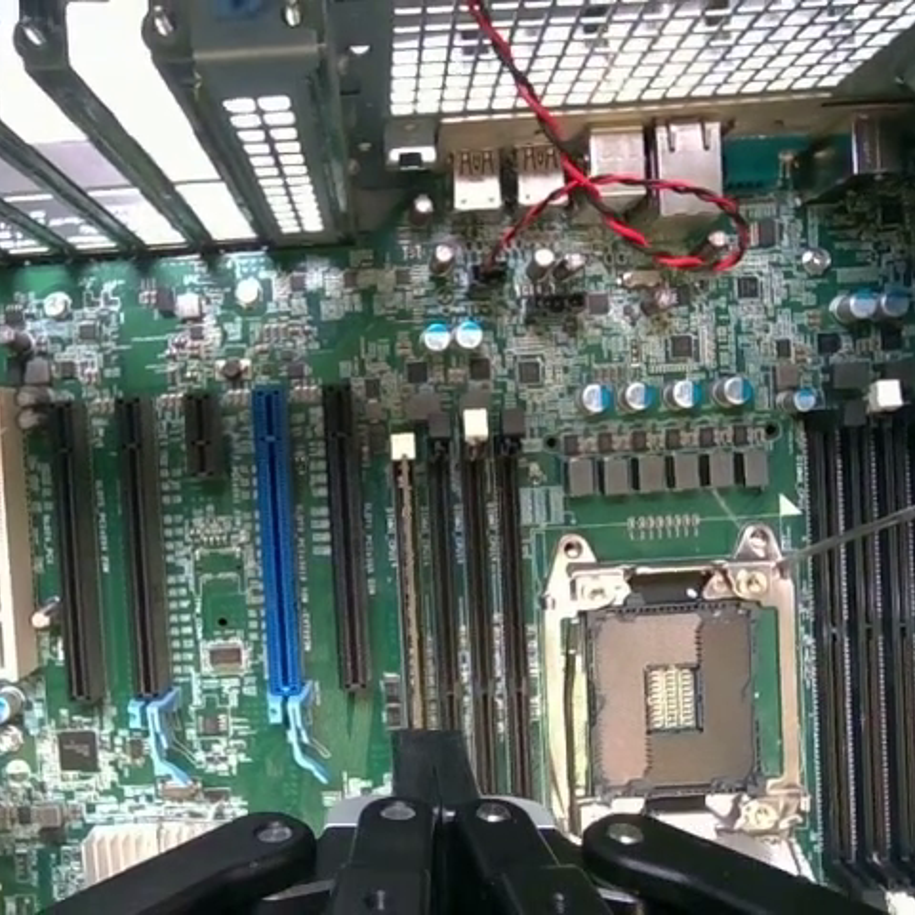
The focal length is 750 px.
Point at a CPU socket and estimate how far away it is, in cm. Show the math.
Pixel: (675, 696)
Opposite edges: (546, 692), (801, 680)
Size in the image = √((801 - 546)² + (692 - 680)²) = 255 px
Real size ≈ 7.8 cm
Depth = focal length · real size / size in the image = 750 · 7.8 / 255 = 22.9 cm
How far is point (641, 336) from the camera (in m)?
0.225
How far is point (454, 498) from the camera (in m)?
0.226
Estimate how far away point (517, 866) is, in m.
0.084
